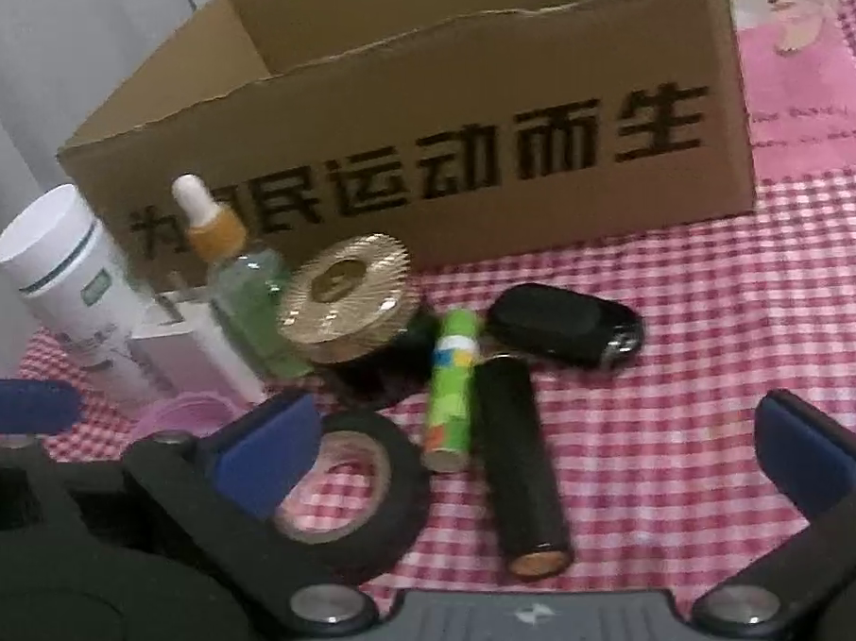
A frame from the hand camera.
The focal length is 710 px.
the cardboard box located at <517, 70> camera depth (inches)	9.6
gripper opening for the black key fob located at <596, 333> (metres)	0.026
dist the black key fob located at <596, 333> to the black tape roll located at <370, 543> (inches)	4.1
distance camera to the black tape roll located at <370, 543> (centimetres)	20.3
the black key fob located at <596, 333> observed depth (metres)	0.240
